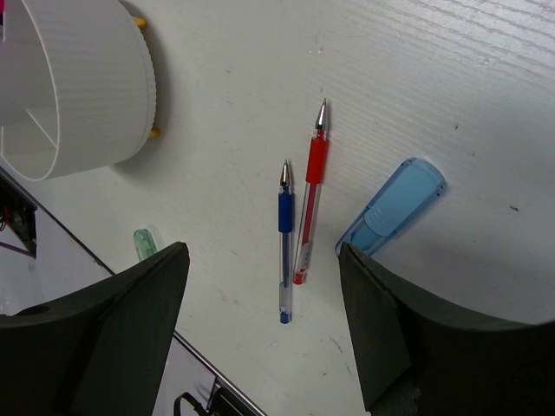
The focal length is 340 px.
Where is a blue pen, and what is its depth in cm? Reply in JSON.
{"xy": [284, 243], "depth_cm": 26.2}
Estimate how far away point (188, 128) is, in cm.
28.8
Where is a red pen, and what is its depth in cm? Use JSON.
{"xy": [310, 199], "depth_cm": 23.8}
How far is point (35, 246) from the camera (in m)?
0.559
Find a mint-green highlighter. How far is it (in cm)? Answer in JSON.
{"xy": [145, 243], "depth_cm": 36.6}
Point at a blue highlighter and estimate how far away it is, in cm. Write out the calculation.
Pixel: (392, 207)
Edge pixels: (372, 197), (402, 228)
Size in the image = sqrt((402 - 372)^2 + (228 - 197)^2) = 43 px
True size ≈ 2.6 cm
Distance from the camera = focal length * true size / size in the image = 340 * 2.6 / 43 = 20.6 cm
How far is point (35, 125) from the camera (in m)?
0.285
